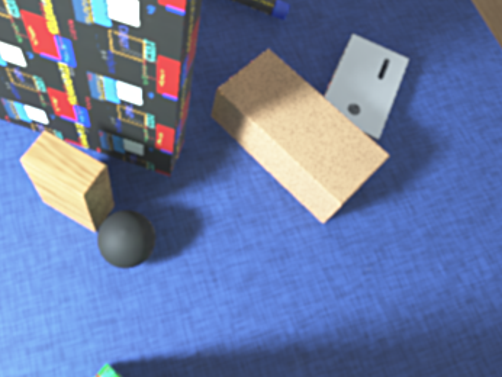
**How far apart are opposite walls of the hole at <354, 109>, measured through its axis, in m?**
0.011

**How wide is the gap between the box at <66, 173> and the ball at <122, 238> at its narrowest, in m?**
0.005

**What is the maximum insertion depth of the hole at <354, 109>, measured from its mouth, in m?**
0.008

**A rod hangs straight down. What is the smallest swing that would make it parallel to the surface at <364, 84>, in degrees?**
90

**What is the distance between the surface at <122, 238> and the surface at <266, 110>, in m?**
0.139

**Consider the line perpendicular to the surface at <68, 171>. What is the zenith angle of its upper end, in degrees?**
0

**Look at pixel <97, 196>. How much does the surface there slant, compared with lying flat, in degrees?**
90

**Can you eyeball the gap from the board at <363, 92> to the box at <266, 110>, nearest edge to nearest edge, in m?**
0.004

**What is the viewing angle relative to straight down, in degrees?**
23

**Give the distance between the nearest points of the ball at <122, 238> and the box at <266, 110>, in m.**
0.100

